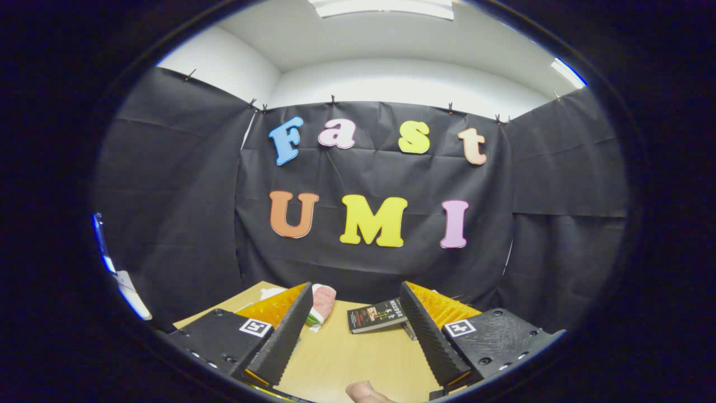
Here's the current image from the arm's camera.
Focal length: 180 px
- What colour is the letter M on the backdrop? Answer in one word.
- Yellow
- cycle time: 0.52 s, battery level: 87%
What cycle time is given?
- 0.52 s
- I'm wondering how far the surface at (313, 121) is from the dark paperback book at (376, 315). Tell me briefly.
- I get 138.1 cm.
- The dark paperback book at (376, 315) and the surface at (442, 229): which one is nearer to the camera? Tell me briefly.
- It's the dark paperback book at (376, 315).
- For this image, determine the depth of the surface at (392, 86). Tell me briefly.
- Depth: 142.2 cm.
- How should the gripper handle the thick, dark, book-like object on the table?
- Grip it firmly across its narrow side and keep it level while lifting.
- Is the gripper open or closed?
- Open
